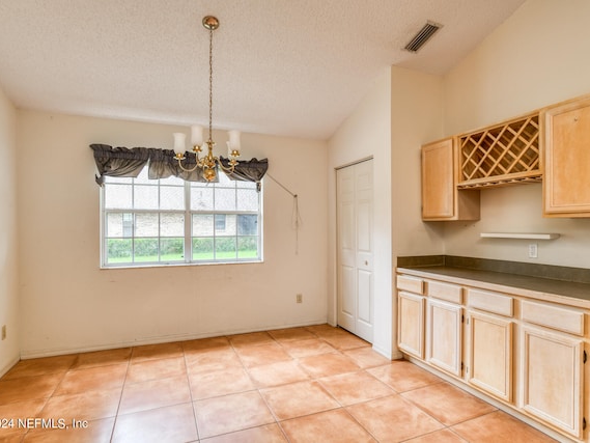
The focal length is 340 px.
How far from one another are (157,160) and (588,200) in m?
3.88

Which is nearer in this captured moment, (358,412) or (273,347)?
(358,412)

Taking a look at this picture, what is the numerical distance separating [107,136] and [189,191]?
103 centimetres

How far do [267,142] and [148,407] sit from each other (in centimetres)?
311

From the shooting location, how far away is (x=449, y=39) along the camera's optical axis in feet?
10.0

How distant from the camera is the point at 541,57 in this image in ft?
8.74

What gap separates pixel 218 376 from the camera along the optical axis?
3.06 meters

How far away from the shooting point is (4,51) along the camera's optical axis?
2.85 m

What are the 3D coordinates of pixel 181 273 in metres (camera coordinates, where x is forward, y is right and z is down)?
(4.04, -1.33, 0.61)

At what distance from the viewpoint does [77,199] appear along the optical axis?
3.69 m

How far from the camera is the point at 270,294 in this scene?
14.5 ft

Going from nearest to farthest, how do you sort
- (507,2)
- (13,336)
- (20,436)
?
(20,436) < (507,2) < (13,336)

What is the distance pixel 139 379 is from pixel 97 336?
1.06 m

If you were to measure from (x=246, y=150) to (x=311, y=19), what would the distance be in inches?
74.0

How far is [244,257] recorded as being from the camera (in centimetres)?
438

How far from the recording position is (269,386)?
2846mm

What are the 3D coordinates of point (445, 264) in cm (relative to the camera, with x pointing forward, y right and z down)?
(349, 159, 45)

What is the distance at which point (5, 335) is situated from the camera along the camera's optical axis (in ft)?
10.6

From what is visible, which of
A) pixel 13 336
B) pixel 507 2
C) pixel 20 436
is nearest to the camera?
pixel 20 436

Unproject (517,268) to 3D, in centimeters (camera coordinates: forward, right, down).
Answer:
(279, 191, 40)

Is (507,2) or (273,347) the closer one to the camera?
(507,2)

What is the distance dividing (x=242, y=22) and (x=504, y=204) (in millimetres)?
2726

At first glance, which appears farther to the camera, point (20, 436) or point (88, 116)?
point (88, 116)
